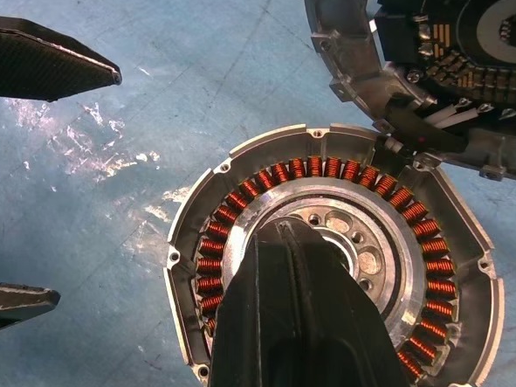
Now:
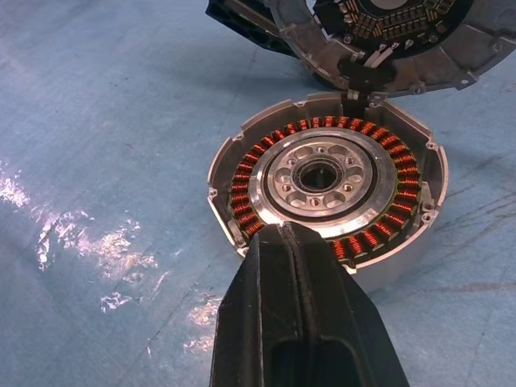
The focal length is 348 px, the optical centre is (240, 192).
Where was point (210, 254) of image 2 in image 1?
[166, 306]
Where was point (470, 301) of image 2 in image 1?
out of view
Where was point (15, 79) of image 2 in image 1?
out of view
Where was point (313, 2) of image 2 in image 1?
[378, 7]
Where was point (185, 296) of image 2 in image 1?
[128, 358]
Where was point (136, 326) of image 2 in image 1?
[65, 385]
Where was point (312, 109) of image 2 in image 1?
[331, 142]
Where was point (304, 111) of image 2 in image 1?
[320, 142]
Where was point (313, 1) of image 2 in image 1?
[377, 5]
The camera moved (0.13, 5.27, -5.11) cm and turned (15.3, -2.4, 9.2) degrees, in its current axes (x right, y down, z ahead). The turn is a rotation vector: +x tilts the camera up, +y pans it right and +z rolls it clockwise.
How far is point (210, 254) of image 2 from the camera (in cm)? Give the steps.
Same point in image 1: (166, 306)
Lens distortion: small
With the camera's turn undone = (166, 306) rotated by (-15.3, 2.4, -9.2) degrees = (202, 431)
Disparity in y = 431 - 254 = 177 px
Pixels from centre = 431 - 192 = 239 px
Depth = (focal length * move down - pixels from centre * move ahead) / disparity = (348 * 5.27 - 239 * (-5.11)) / 177 = (1833.96 - (-1221.29)) / 177 = 3055.25 / 177 = 17.3 cm
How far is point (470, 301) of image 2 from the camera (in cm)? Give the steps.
Same point in image 1: out of view, so can't triangulate
Depth ≈ 13.0 cm
